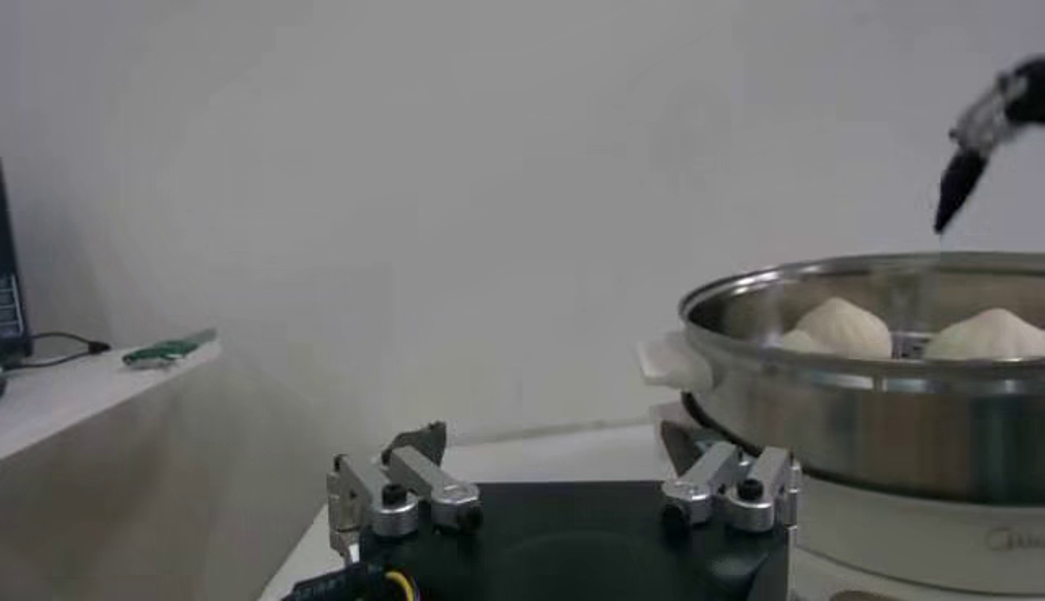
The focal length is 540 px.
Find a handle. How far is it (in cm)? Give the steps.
Location: (673, 368)
Endpoints: (639, 361), (706, 361)
Size in the image = 706 − 639 = 67 px
True size ≈ 4.7 cm
Depth = focal length × true size ÷ size in the image = 540 × 4.7 ÷ 67 = 37.9 cm
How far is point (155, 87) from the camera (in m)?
0.669
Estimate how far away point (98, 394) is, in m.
0.466
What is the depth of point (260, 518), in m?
0.795
